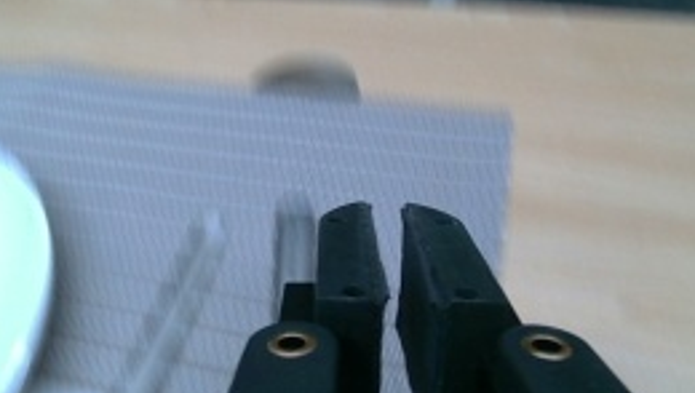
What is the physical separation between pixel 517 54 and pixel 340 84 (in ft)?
0.27

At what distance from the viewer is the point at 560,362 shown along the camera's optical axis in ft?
0.22

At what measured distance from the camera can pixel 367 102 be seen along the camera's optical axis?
0.25 metres

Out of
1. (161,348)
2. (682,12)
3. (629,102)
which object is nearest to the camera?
(161,348)

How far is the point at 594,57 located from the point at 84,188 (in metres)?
0.23

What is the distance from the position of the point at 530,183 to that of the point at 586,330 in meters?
0.06

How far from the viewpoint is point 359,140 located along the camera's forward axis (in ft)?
0.77

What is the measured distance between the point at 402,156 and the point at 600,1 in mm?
1468

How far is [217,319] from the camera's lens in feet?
0.59

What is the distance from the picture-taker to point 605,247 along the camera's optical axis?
191 mm

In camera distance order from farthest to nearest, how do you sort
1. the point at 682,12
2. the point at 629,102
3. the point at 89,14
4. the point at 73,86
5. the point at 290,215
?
the point at 682,12 → the point at 89,14 → the point at 73,86 → the point at 629,102 → the point at 290,215

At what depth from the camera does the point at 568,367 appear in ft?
0.22

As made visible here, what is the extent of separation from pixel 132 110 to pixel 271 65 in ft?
0.22

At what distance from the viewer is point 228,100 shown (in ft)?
0.85

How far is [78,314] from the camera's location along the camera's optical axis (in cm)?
18.5

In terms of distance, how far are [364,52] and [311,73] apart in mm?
29

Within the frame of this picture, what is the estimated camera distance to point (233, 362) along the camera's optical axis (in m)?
0.17

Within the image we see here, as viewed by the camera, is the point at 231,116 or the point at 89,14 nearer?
the point at 231,116

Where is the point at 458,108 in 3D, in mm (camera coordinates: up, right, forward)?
(37, 46, 245)

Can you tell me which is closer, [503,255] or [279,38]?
[503,255]

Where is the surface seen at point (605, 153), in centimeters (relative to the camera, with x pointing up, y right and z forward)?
(1.6, 9.7, 22.2)

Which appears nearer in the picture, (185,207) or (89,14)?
(185,207)

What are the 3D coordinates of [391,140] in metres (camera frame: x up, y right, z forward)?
(0.022, 0.017, 0.233)
